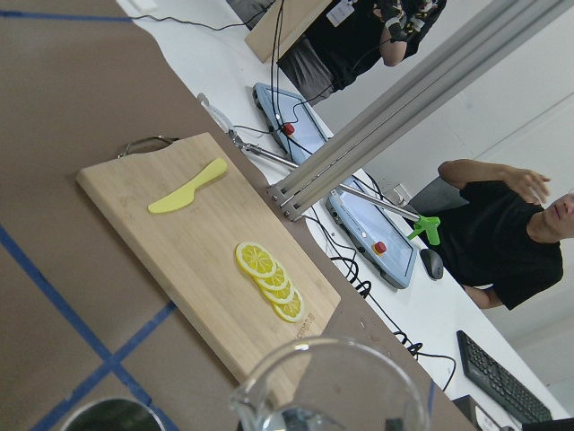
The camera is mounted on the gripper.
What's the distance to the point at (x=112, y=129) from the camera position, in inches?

20.7 inches

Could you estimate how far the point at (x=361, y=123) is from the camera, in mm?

579 millimeters

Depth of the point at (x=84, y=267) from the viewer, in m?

0.400 meters

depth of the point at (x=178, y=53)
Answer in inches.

37.4 inches

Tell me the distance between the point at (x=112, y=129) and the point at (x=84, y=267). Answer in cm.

20.4 centimeters

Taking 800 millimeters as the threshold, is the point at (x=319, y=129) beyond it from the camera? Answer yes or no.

yes

